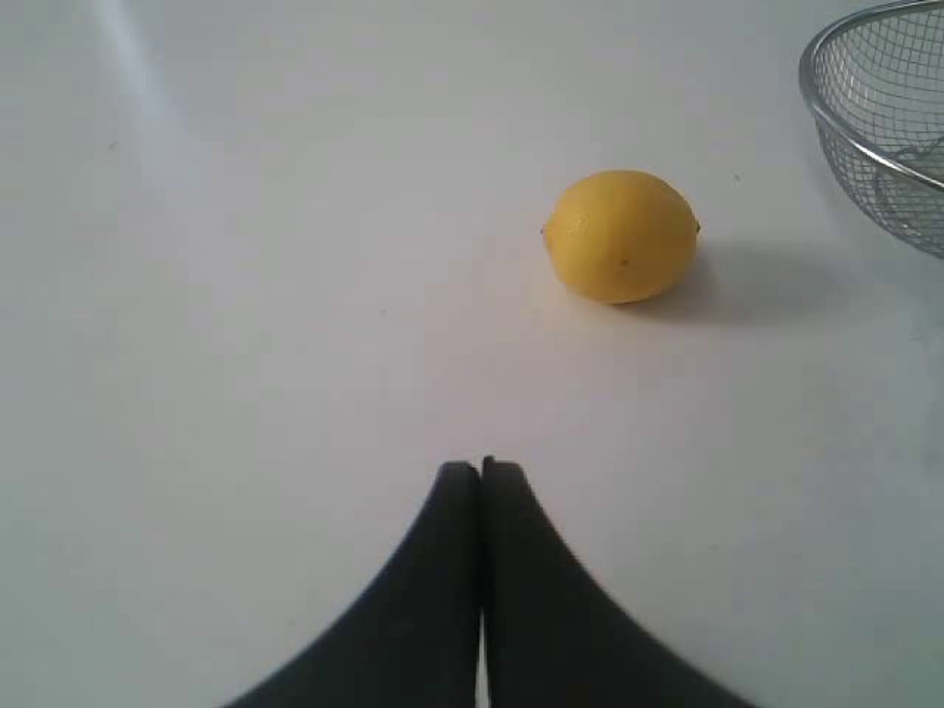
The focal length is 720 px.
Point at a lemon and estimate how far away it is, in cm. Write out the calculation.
Location: (620, 238)
Edge pixels: (551, 264), (692, 209)
Apparent size = √((692 - 551)² + (264 - 209)²) = 151 px
Physical size ≈ 6.0 cm
Depth = focal length · physical size / apparent size = 720 · 6.0 / 151 = 28.6 cm
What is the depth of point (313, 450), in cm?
26.9
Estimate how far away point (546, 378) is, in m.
0.291
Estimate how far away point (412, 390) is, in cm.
28.9
